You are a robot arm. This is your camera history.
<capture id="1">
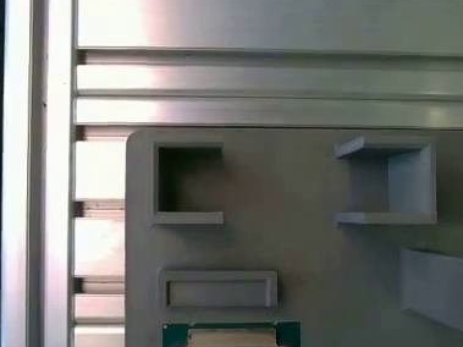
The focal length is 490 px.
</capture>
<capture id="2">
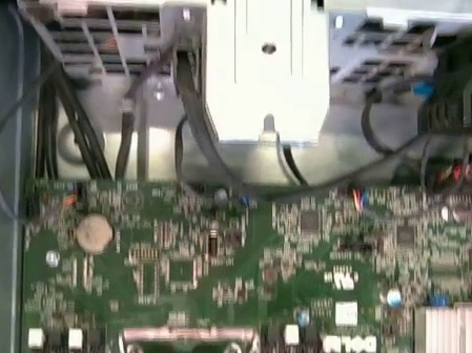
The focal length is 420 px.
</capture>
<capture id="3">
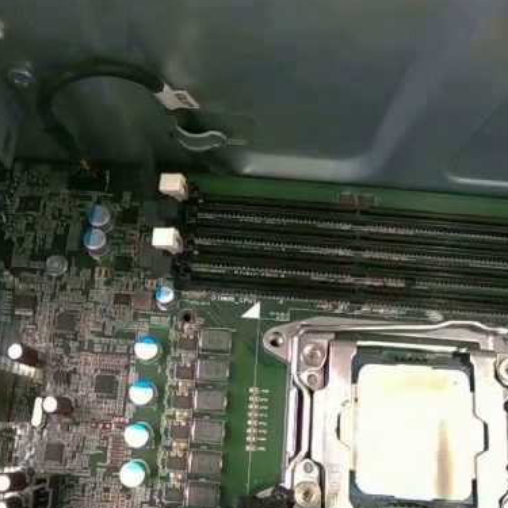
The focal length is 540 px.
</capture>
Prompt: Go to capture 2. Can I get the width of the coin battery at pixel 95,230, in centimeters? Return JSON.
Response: {"answer_cm": 2.0}

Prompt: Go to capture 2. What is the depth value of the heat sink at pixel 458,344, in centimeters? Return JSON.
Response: {"answer_cm": 23.6}

